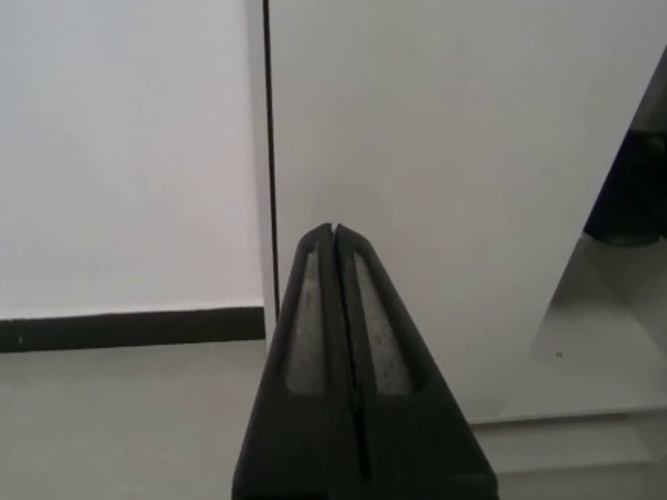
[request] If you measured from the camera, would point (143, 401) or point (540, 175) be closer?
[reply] Point (540, 175).
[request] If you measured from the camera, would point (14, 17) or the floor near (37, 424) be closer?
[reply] Point (14, 17).
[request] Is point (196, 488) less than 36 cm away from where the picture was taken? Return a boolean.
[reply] False
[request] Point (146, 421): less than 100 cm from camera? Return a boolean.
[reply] True
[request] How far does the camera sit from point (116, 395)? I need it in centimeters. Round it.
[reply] Approx. 67 cm.
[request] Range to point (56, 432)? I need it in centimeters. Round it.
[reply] Approx. 62 cm.
